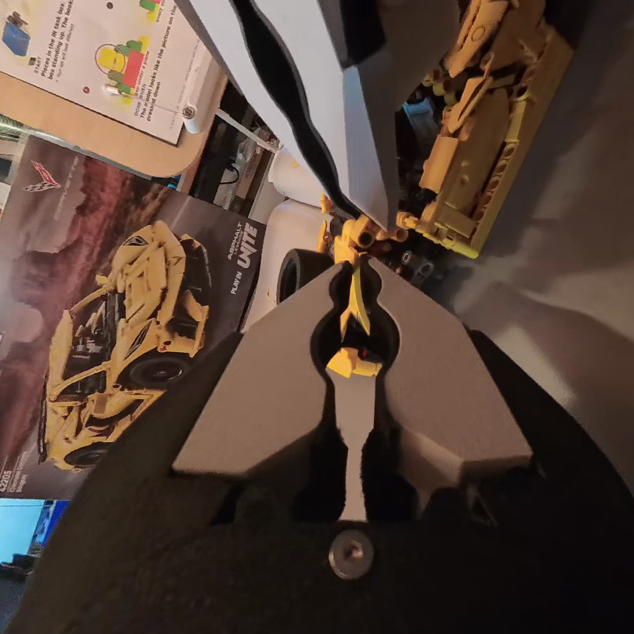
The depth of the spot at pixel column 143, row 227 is 45.8 centimeters.
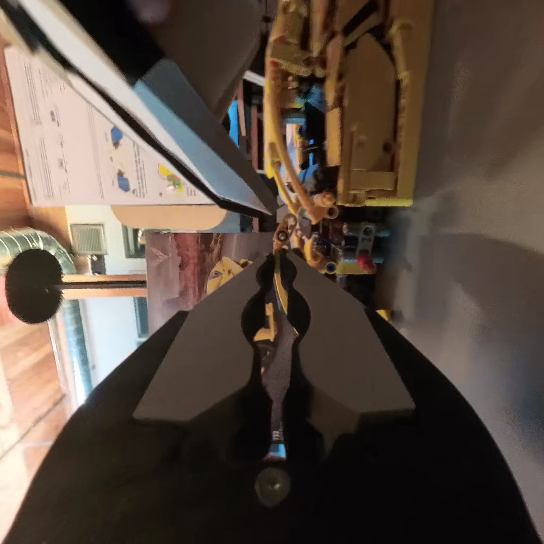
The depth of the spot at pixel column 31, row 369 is 361.0 centimeters.
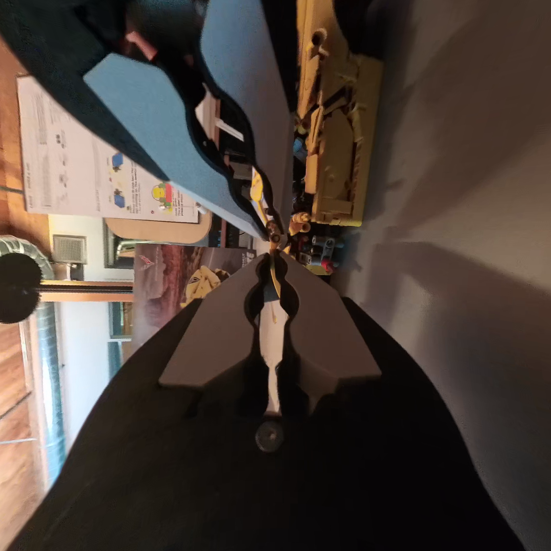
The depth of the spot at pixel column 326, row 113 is 14.4 centimeters.
